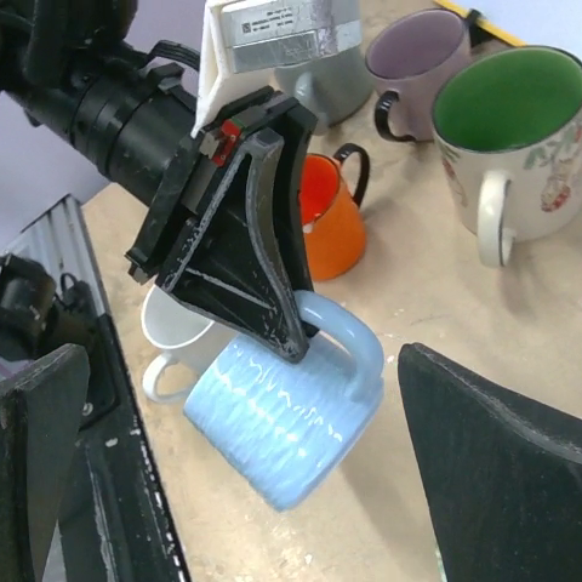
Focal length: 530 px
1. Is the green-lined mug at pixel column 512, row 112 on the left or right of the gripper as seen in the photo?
right
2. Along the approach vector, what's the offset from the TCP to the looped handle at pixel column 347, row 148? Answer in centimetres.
approx. 31.3 centimetres
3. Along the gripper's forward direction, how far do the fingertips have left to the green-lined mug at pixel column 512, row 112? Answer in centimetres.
approx. 28.6 centimetres
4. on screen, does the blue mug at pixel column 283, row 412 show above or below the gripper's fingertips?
below
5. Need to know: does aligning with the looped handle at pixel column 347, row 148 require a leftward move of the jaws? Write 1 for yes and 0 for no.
0
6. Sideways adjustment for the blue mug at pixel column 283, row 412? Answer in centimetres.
2.0 centimetres right
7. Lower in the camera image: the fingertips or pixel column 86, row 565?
pixel column 86, row 565
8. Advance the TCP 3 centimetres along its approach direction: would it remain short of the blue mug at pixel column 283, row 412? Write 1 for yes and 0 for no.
1
